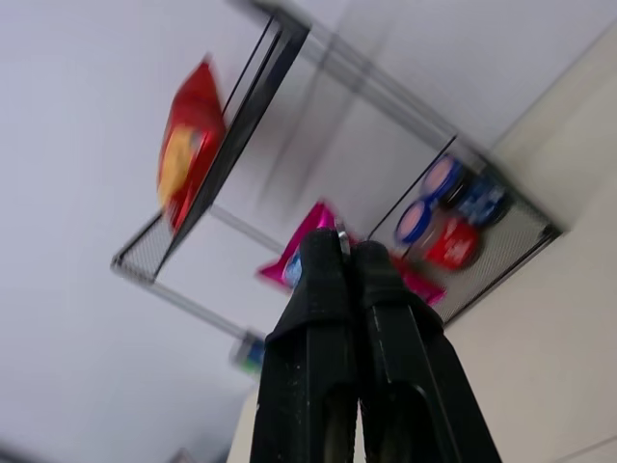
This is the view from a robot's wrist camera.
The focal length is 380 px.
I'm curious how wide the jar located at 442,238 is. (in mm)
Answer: about 58 millimeters
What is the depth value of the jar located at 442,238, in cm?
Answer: about 41.8 centimeters
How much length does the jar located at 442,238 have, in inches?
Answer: about 3.5 inches
